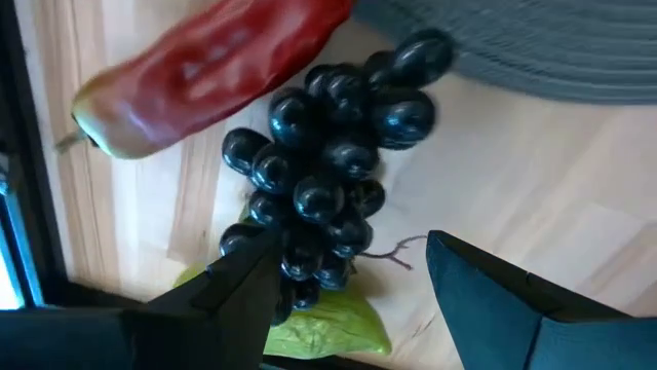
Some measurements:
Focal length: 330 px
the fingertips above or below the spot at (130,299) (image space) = above
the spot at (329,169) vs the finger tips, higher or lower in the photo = higher
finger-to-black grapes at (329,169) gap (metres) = 0.027
